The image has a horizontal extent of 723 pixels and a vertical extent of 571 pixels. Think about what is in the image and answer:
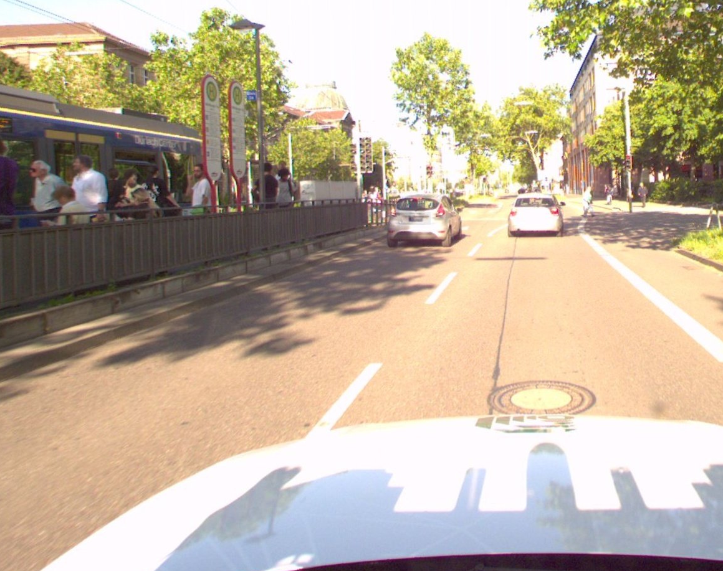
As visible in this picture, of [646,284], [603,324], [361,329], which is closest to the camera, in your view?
[603,324]

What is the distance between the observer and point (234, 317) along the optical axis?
823 cm

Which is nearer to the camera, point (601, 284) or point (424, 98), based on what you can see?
point (601, 284)

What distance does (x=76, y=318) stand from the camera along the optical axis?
298 inches

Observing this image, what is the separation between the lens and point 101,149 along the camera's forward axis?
45.8 feet

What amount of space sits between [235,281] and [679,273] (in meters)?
7.41

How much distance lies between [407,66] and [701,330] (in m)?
34.8

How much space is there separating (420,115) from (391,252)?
25947mm

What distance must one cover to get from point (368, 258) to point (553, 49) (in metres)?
6.12

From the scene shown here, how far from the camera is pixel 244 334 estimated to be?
7.22 meters

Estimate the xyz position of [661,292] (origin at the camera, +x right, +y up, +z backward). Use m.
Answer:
(4.30, -0.18, -8.11)

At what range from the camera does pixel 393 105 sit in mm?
37277

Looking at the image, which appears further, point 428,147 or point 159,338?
point 428,147

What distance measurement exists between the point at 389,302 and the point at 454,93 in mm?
32165

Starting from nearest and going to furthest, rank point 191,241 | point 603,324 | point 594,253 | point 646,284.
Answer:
1. point 603,324
2. point 646,284
3. point 191,241
4. point 594,253

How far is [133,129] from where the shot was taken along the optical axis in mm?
15087

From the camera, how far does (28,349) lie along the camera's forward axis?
666 centimetres

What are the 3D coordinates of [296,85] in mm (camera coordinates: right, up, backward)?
(-3864, 12336, -38688)

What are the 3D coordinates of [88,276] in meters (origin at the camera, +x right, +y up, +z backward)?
(-2.95, 0.17, -7.98)

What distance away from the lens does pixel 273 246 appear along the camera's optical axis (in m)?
13.5

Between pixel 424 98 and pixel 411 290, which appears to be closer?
pixel 411 290

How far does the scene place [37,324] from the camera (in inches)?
279

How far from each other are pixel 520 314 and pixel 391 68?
34488 millimetres
